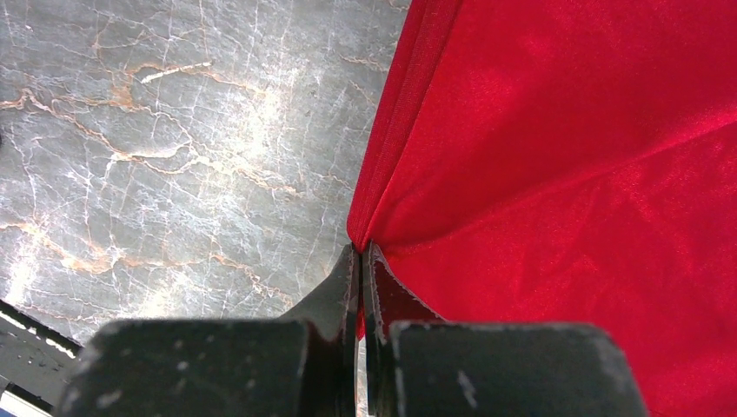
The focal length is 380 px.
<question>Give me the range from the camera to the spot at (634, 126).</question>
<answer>About 149 mm.</answer>
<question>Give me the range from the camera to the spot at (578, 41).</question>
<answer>About 144 mm.</answer>
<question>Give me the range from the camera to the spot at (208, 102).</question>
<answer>About 169 mm.</answer>
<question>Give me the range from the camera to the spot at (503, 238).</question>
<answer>About 162 mm.</answer>
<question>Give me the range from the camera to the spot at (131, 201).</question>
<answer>About 183 mm.</answer>
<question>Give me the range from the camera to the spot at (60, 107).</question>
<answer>About 174 mm.</answer>
